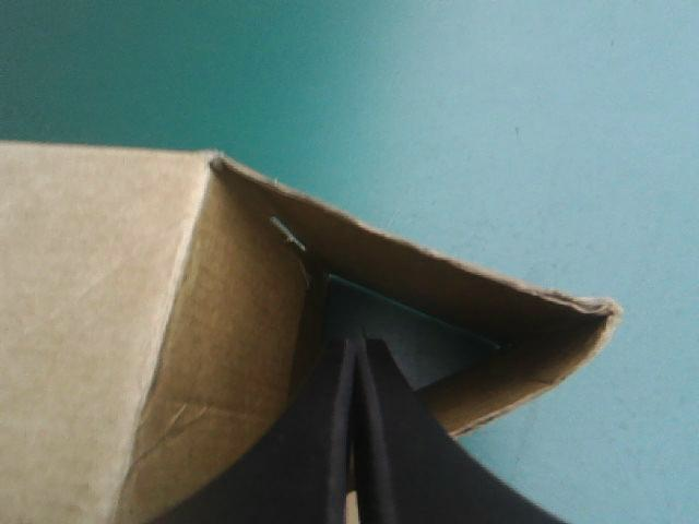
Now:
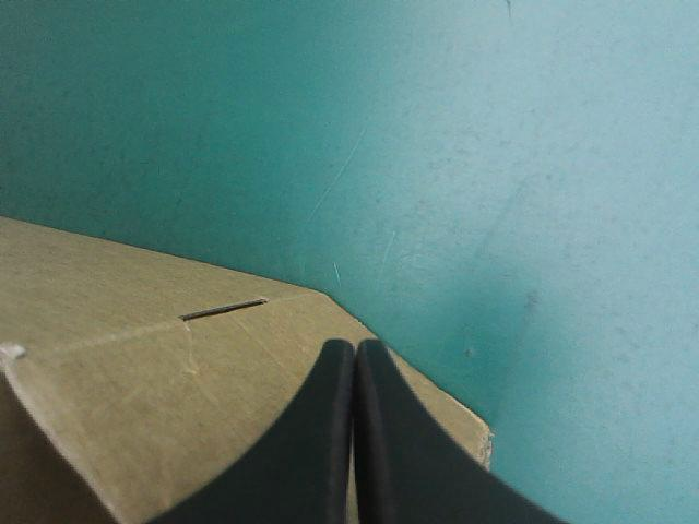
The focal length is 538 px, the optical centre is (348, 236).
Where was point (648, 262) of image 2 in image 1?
[638, 342]
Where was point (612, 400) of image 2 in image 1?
[615, 465]
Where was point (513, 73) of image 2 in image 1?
[522, 182]
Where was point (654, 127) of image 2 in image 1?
[635, 233]
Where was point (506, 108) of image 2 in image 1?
[517, 208]
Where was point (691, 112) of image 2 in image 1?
[663, 225]
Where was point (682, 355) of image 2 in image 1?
[671, 425]
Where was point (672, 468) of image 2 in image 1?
out of view
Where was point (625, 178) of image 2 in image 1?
[615, 272]
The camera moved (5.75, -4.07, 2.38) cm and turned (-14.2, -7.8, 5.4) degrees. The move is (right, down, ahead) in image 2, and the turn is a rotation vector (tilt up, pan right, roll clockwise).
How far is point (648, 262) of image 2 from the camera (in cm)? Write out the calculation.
Match in image 1: (638, 342)
Lens distortion: small
Corrected for the turn = (638, 342) rotated by (14.2, 7.8, -5.4) degrees = (740, 177)
Parallax in x = 740 − 648 = 92 px
Pixels from centre = 740 − 348 = 392 px
Depth = (focal length × move right − pixels from centre × move ahead) ÷ parallax = (538 × 5.75 − 392 × 2.38) ÷ 92 = (3093.5 − 932.96) ÷ 92 = 2160.54 ÷ 92 = 23.5 cm
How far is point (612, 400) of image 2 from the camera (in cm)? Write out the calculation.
Match in image 1: (615, 465)
Lens distortion: small
Corrected for the turn = (615, 465) rotated by (14.2, 7.8, -5.4) degrees = (706, 303)
Parallax in y = 303 − 400 = -97 px
Pixels from centre = 303 − 236 = 67 px
Depth = (focal length × move down − pixels from centre × move ahead) ÷ parallax = (538 × (-4.07) − 67 × 2.38) ÷ (-97) = (-2189.66 − 159.46) ÷ (-97) = -2349.12 ÷ (-97) = 24.2 cm
